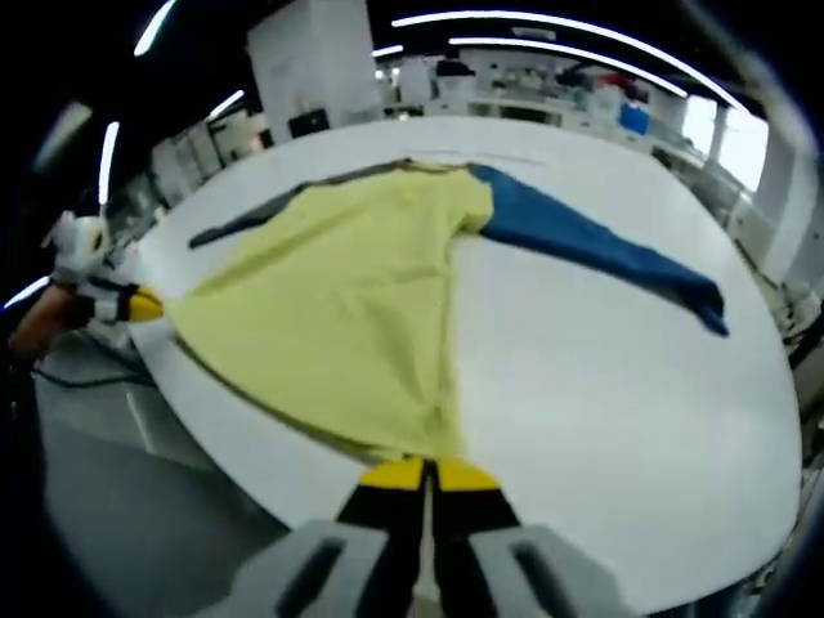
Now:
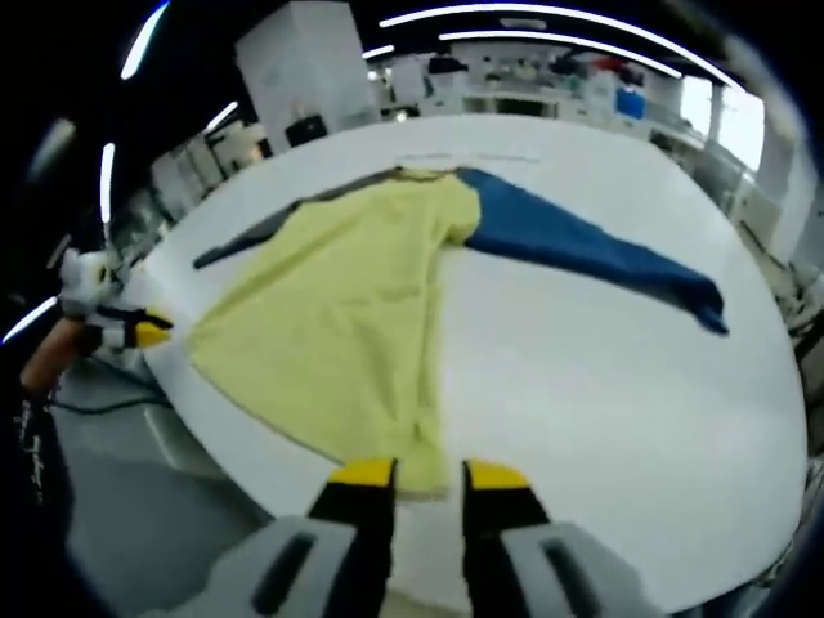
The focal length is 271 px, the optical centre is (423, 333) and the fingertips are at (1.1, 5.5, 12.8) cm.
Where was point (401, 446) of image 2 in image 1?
[419, 431]
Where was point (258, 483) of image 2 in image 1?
[248, 471]
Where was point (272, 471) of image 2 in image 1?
[265, 459]
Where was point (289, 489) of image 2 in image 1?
[284, 480]
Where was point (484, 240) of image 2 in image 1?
[499, 230]
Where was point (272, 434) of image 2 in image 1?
[265, 418]
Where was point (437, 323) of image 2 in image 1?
[452, 307]
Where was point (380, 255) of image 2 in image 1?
[392, 238]
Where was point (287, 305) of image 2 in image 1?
[290, 284]
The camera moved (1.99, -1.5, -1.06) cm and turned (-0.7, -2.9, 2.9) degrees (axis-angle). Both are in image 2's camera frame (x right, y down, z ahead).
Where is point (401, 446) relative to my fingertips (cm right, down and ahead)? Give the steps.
Same point in image 1: (419, 431)
Lens distortion: small
Without the rotation = (419, 431) rotated by (0.7, 2.9, -2.9) degrees = (438, 427)
Disparity in x = 438 - 401 = 37 px
Pixels from centre = 438 - 423 = 15 px
Depth = (focal length × move right - pixels from centre × move ahead) / disparity = (271 × 1.99 - 15 × (-1.06)) / 37 = (539.29 - (-15.9)) / 37 = 555.19 / 37 = 15.0 cm
Right of the camera ≈ -1.3 cm
Down from the camera ≈ 6.6 cm
Offset = (right, down, depth) - fingertips = (-1.3, 6.6, 15.0) - (1.1, 5.5, 12.8) = (-2.4, 1.1, 2.2) cm
If I closed now, would that point be between the fingertips? no
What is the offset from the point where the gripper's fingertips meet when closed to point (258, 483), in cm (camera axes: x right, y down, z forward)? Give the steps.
Same point in image 1: (248, 471)
Lens distortion: too large to triangulate
Depth by eye ≈ 14.3 cm
Right of the camera ≈ -11.6 cm
Down from the camera ≈ 10.5 cm
Offset = (right, down, depth) - fingertips = (-11.6, 10.5, 14.3) - (1.1, 5.5, 12.8) = (-12.7, 5.0, 1.5) cm
If I closed now, would that point be between the fingertips? no
